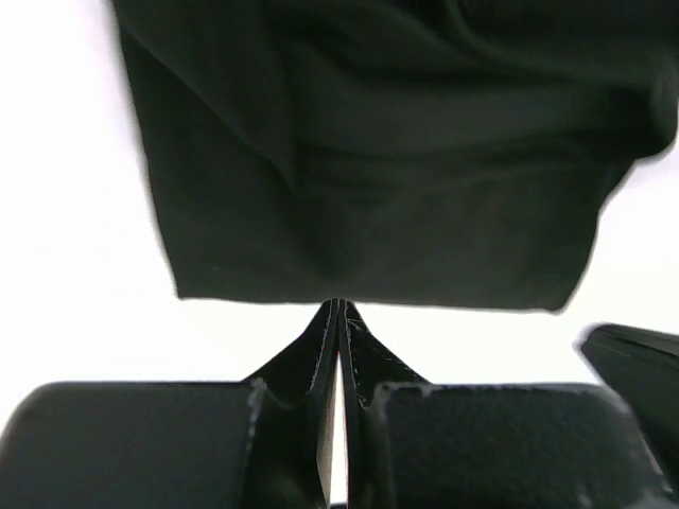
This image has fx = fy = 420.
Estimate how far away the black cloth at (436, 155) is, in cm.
15.4
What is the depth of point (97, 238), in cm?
17.6
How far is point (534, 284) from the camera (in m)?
0.19
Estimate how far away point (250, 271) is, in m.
0.17
